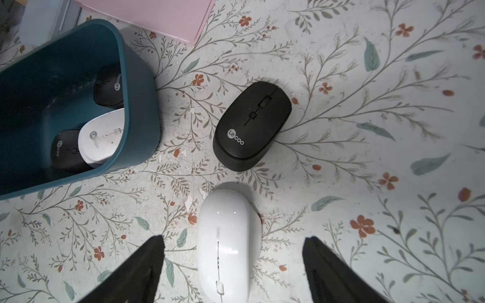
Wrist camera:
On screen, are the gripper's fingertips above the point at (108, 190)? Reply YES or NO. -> NO
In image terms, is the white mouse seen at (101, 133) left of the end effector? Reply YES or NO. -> YES
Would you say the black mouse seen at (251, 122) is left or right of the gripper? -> Right
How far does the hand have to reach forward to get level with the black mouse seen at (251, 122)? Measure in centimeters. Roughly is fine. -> 10 centimeters
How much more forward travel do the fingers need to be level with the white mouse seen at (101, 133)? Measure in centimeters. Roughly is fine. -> 13 centimeters
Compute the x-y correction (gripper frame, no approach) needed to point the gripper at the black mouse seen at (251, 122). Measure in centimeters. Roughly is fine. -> 2 centimeters right; 3 centimeters up
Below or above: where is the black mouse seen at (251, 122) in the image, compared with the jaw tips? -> Above
